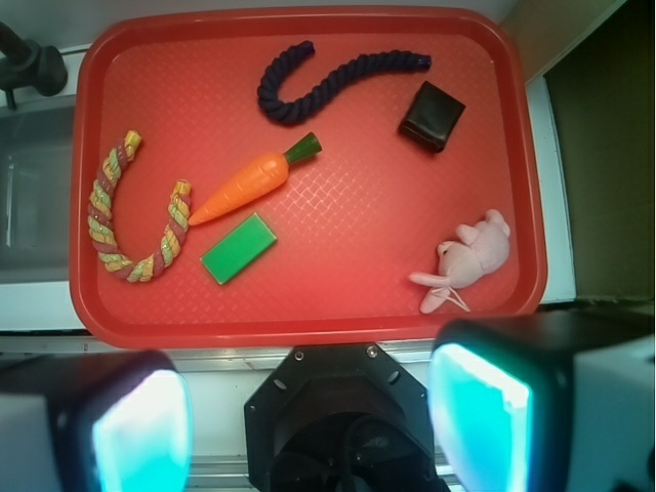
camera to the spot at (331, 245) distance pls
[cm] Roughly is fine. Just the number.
29
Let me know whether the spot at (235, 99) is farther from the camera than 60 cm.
no
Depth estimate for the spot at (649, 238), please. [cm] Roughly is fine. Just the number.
23
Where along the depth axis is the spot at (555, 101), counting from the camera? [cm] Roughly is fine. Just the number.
32
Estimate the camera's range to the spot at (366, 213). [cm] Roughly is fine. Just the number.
29
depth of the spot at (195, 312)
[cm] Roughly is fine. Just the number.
28
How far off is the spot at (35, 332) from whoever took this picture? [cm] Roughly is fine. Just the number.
30
